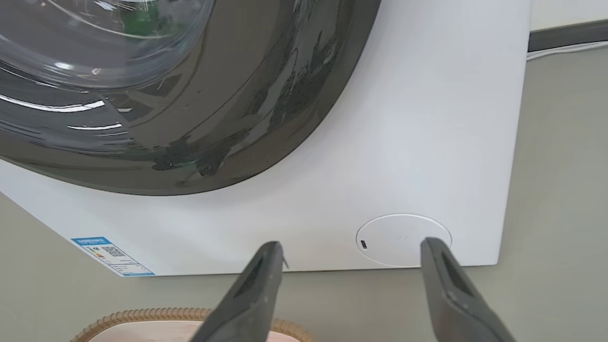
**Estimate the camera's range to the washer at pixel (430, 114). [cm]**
23 centimetres

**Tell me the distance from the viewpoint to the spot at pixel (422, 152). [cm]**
25 centimetres

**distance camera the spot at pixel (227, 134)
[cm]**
25 centimetres

